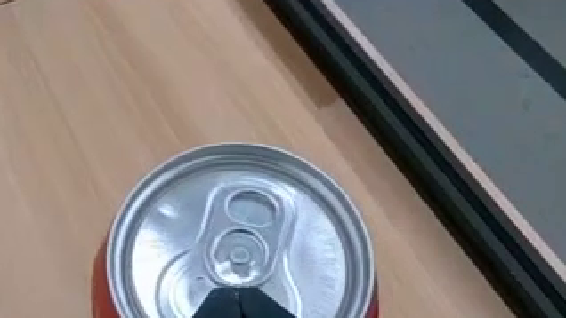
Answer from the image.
range to point column 56, row 119: 272 mm.
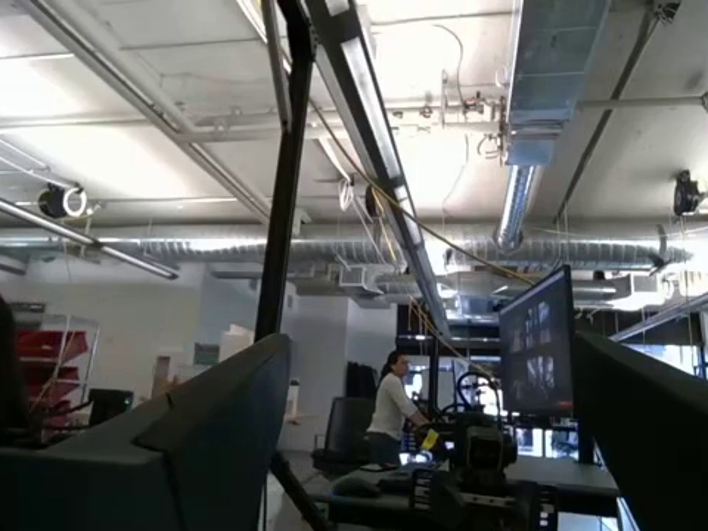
range to point column 393, row 77: 2273 mm.
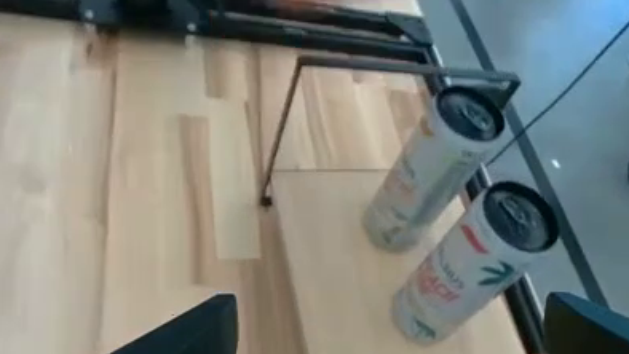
range to point column 56, row 78: 562 mm.
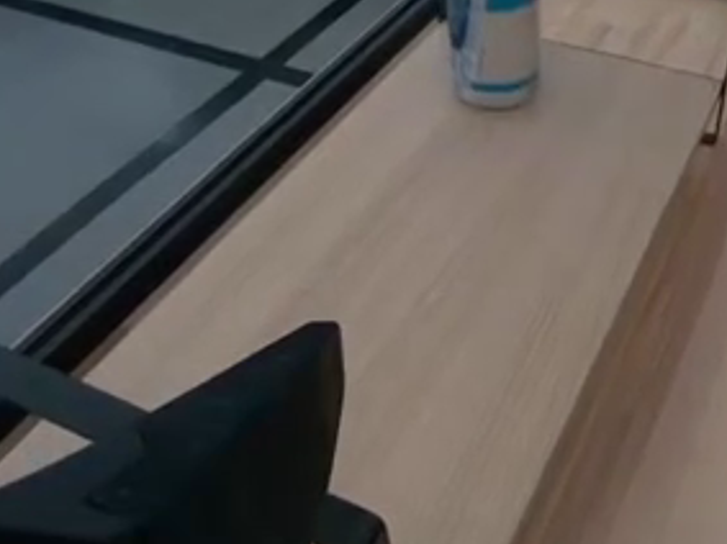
range to point column 273, row 540: 85 mm.
